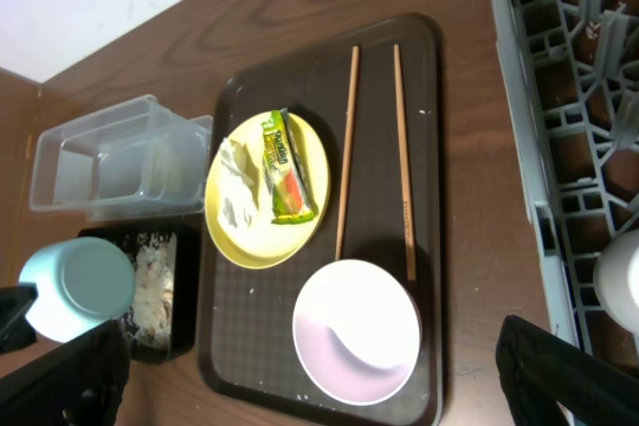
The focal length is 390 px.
The distance from the fingertips to the yellow plate @ (259,247) is fourteen inches.
